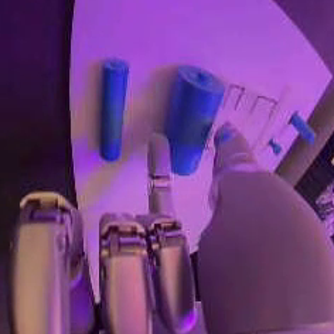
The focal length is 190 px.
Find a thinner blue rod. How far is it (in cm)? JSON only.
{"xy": [112, 106], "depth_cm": 9.3}
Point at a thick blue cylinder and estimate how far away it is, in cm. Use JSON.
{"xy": [191, 118], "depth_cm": 11.7}
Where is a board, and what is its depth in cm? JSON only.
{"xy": [143, 13], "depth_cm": 8.3}
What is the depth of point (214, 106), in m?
0.12
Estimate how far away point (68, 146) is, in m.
0.11
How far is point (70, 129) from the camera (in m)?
0.10
